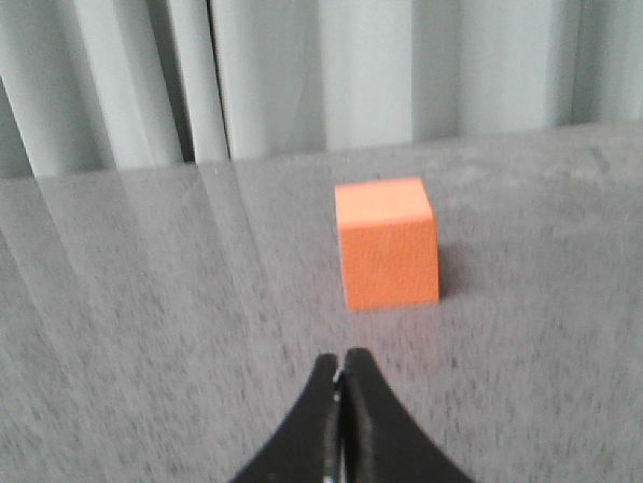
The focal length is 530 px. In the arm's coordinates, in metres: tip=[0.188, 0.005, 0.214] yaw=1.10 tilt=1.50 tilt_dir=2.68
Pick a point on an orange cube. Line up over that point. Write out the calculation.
Orange cube: at (386, 243)
Where the gripper would land: below the image
Offset right in the image ≈ 0.016 m
Offset up in the image ≈ 0.196 m
Image right, in the arm's axes = (cos(yaw), sin(yaw)) = (cos(1.10), sin(1.10)) = (0.454, 0.891)
Image up, in the arm's axes = (-sin(yaw), cos(yaw)) = (-0.891, 0.454)
Move = offset right × image right + offset up × image up = 0.016 × (0.454, 0.891) + 0.196 × (-0.891, 0.454) = (-0.167, 0.103) m
Goal = tip + move = (0.188, 0.005) + (-0.167, 0.103) = (0.021, 0.108) m
Length of the move = √((-0.167)² + 0.103²) = 0.196 m
Lined up before the move (within 0.02 m)? 0.196 ≥ 0.02, so no
